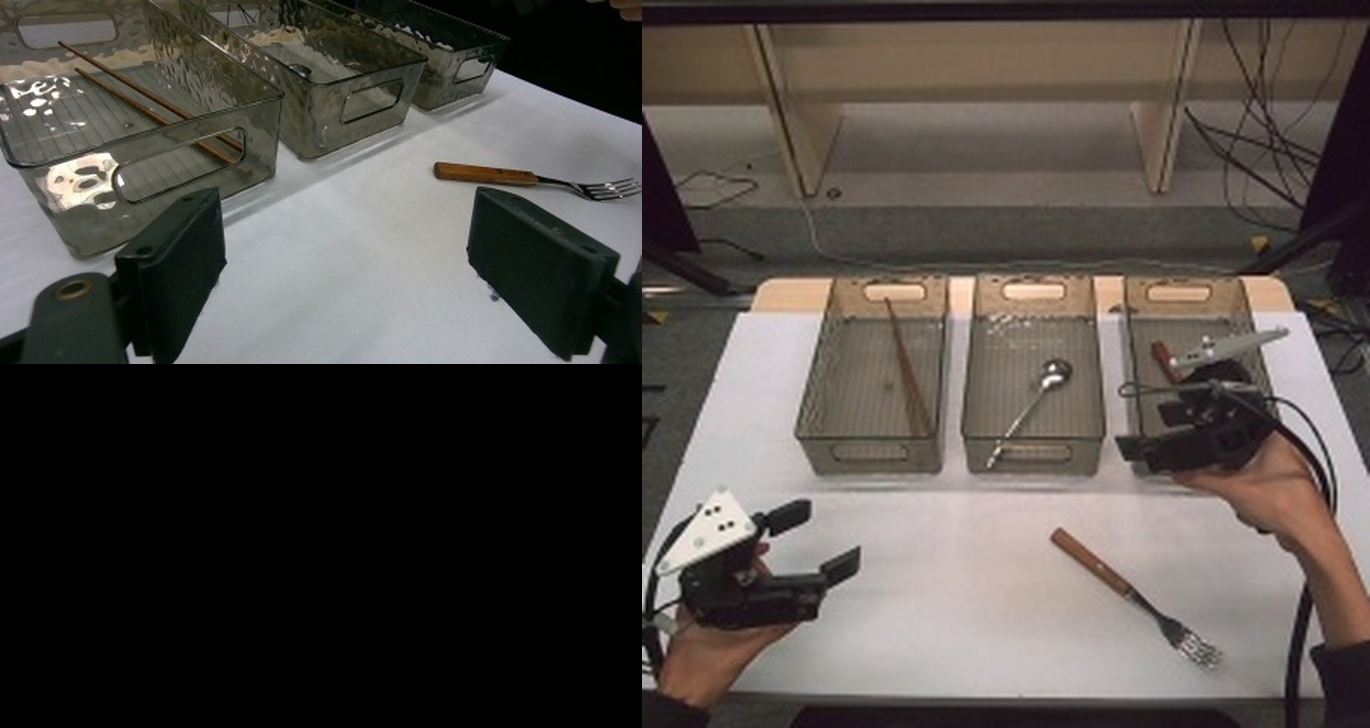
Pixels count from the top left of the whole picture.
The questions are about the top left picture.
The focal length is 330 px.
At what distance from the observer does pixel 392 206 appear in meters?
0.272

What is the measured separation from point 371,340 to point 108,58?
1.306 ft

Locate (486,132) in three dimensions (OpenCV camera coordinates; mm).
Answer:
(199, -60, 393)

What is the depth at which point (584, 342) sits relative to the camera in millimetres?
68

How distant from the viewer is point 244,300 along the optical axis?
19.3cm

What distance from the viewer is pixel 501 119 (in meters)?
0.427

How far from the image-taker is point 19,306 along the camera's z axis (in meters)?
0.172

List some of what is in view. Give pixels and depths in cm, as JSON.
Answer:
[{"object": "fork", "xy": [532, 181], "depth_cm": 31.0}]

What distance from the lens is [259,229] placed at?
23.4cm

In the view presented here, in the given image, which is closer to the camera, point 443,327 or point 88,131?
point 443,327

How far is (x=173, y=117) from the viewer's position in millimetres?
318

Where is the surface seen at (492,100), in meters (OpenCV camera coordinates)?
(0.246, -0.117, 0.468)

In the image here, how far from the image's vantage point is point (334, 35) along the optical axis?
1.374ft

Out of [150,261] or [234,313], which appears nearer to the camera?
[150,261]

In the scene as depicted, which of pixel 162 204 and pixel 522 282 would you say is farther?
pixel 162 204

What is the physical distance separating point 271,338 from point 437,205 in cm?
17.5

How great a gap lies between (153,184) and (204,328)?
125 millimetres

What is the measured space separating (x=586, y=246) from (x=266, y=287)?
0.555 feet
